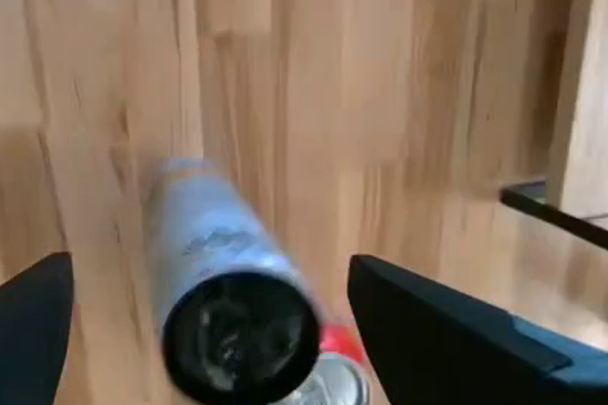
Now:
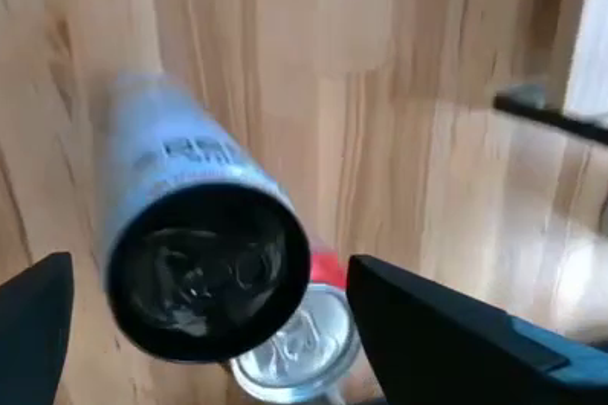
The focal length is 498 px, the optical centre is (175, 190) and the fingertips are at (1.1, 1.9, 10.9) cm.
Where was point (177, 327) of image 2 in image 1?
[212, 382]
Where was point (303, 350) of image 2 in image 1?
out of view
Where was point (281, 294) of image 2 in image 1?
[297, 359]
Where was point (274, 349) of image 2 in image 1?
out of view
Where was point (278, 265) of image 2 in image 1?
[295, 336]
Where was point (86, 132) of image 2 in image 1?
[133, 205]
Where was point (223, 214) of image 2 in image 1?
[254, 294]
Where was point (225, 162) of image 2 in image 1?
[258, 254]
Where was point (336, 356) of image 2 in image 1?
out of view
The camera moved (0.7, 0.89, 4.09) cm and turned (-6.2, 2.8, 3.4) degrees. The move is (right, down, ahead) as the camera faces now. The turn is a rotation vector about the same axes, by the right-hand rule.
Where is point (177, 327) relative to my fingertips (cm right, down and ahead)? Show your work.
In image 1: (212, 382)
Lens distortion: small
With the camera's turn undone = (212, 382) rotated by (6.2, -2.8, -3.4) degrees = (196, 320)
Shift in x = 196 - 177 = 19 px
Pixels from centre = 196 - 175 = 21 px
Depth = (focal length * move right - pixels from centre * move ahead) / shift = (498 * 0.7 - 21 * 4.09) / 19 = (348.6 - 85.89) / 19 = 262.71 / 19 = 13.8 cm
Right of the camera = (x - centre x) * depth / focal length = (177 - 175) * 13.8 / 498 = 0.1 cm
Down from the camera = (y - centre y) * depth / focal length = (327 - 190) * 13.8 / 498 = 3.8 cm
Offset = (right, down, depth) - fingertips = (0.1, 3.8, 13.8) - (1.1, 1.9, 10.9) = (-1.0, 1.9, 2.9) cm
Between the fingers? no
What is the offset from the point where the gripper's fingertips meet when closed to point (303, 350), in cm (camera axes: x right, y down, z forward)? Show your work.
In image 1: out of view, so can't triangulate
Estimated depth ~ 19.1 cm
Right of the camera = (x - centre x) * depth / focal length = (303 - 175) * 19.1 / 498 = 4.9 cm
Down from the camera = (y - centre y) * depth / focal length = (350 - 190) * 19.1 / 498 = 6.1 cm
Offset = (right, down, depth) - fingertips = (4.9, 6.1, 19.1) - (1.1, 1.9, 10.9) = (3.8, 4.2, 8.2) cm
Between the fingers? no
